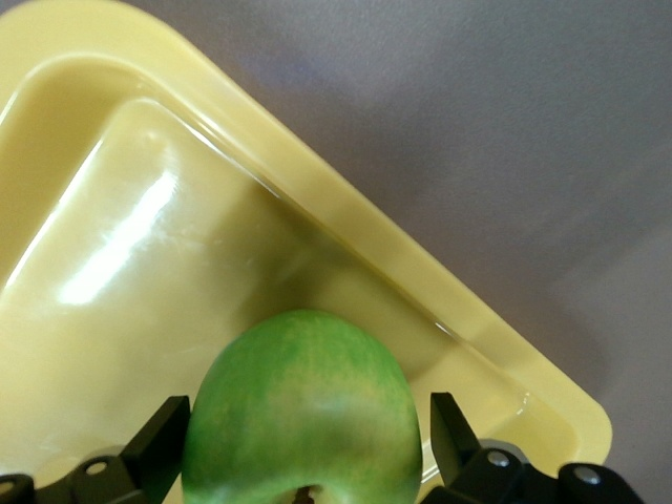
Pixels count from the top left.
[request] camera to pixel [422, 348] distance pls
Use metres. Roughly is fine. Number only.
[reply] 0.18
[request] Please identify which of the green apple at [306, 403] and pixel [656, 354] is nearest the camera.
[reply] green apple at [306, 403]
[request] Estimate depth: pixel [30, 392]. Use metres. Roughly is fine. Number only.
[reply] 0.18
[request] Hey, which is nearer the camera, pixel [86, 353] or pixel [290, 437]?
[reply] pixel [290, 437]
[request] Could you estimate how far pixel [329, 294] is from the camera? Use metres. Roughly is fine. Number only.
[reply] 0.16
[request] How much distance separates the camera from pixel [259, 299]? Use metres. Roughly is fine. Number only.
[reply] 0.16
